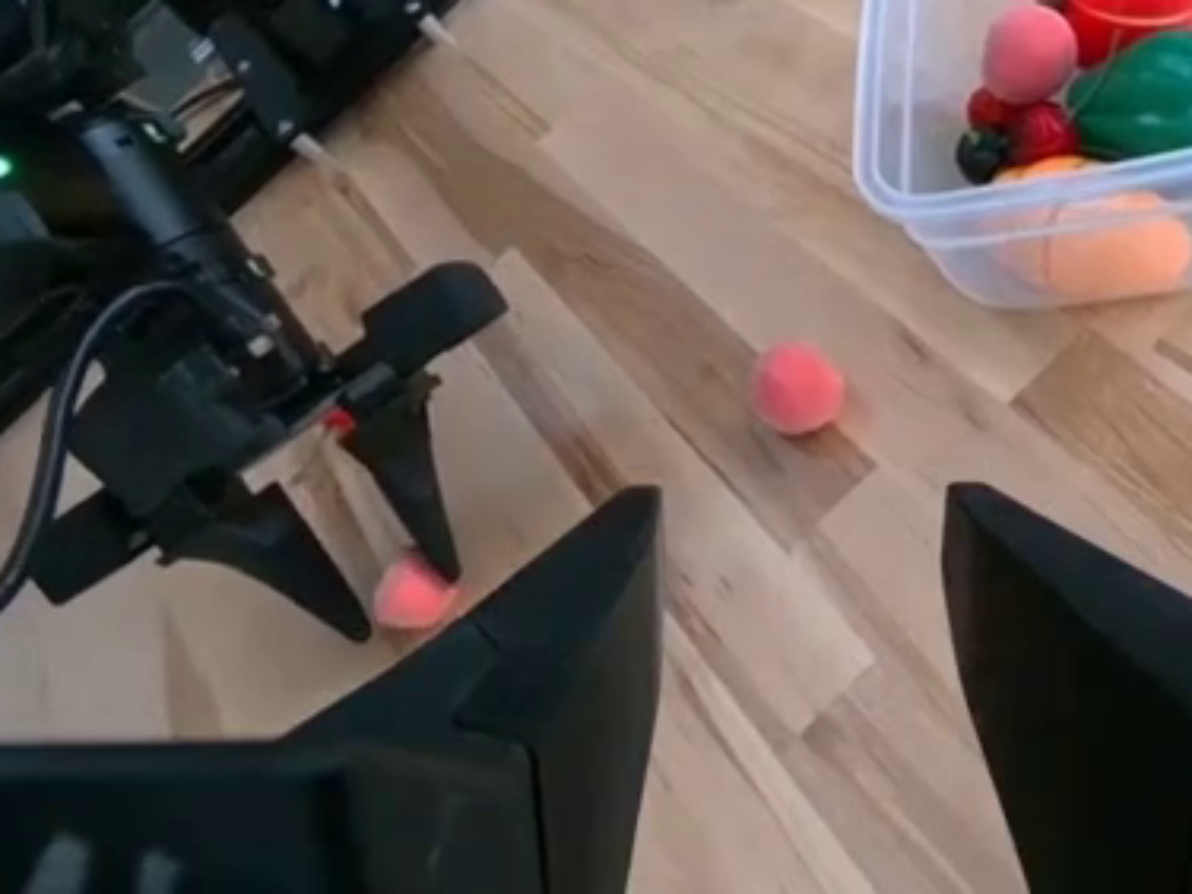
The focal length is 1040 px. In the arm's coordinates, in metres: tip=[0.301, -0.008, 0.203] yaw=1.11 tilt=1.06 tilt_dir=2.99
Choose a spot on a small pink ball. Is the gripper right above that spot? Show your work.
Small pink ball: pixel (797, 391)
Going straight down, the gripper lands at: (1157, 854)
Error right in the image ≈ -0.083 m
Error up in the image ≈ 0.151 m
Image right, in the arm's axes = (cos(yaw), sin(yaw)) = (cos(1.11), sin(1.11)) = (0.445, 0.896)
Image up, in the arm's axes = (-sin(yaw), cos(yaw)) = (-0.896, 0.445)
Move = error right * image right + error up * image up = -0.083 * (0.445, 0.896) + 0.151 * (-0.896, 0.445) = (-0.172, -0.007) m
Goal = tip + move = (0.301, -0.008) + (-0.172, -0.007) = (0.129, -0.015) m
Length of the move = sqrt((-0.172)^2 + (-0.007)^2) = 0.172 m
Lined up (within 0.02 m)? 0.172 >= 0.02, so no
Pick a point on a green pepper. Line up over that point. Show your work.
Green pepper: pixel (1161, 99)
Going straight down, the gripper lands at: (1157, 854)
Error right in the image ≈ 0.057 m
Error up in the image ≈ 0.205 m
Image right, in the arm's axes = (cos(yaw), sin(yaw)) = (cos(1.11), sin(1.11)) = (0.445, 0.896)
Image up, in the arm's axes = (-sin(yaw), cos(yaw)) = (-0.896, 0.445)
Move = error right * image right + error up * image up = 0.057 * (0.445, 0.896) + 0.205 * (-0.896, 0.445) = (-0.158, 0.142) m
Goal = tip + move = (0.301, -0.008) + (-0.158, 0.142) = (0.143, 0.134) m
Length of the move = sqrt((-0.158)^2 + 0.142^2) = 0.212 m
Lined up before moving (within 0.02 m)? 0.212 >= 0.02, so no
